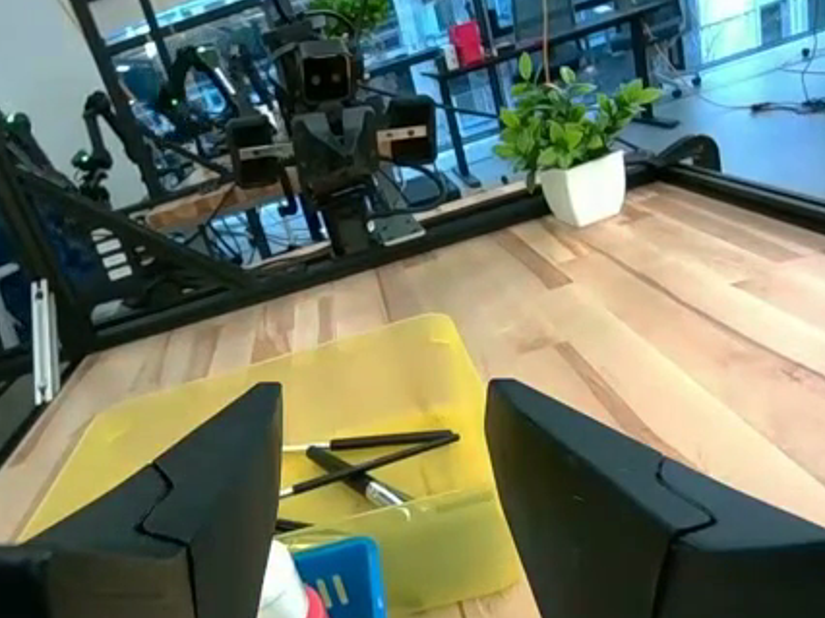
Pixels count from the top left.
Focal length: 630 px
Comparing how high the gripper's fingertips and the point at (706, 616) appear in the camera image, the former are higher.
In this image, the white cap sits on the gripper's left.
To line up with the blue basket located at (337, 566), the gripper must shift left.
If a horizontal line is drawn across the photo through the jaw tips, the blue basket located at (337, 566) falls below it.
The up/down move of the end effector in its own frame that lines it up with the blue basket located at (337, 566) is 0.135 m down.
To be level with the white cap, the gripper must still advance 0.054 m.
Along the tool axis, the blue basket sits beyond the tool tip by 0.109 m.
